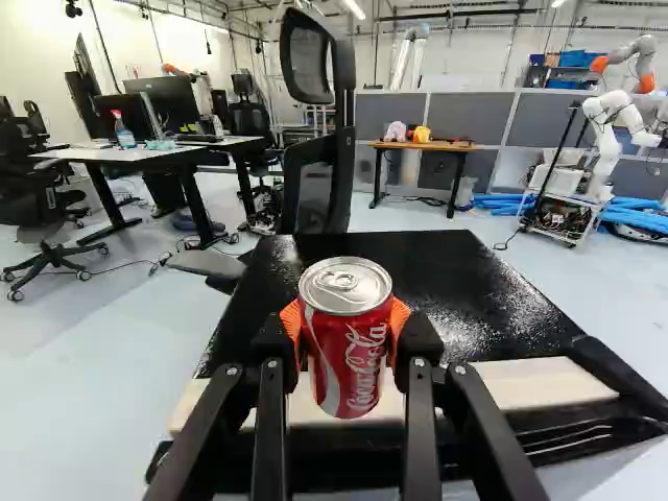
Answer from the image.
- Determine whether the can is wider than 2 cm. Write 1 for yes and 0 for no.
- 1
- How long is the can from one end to the other?
- 11.7 cm.
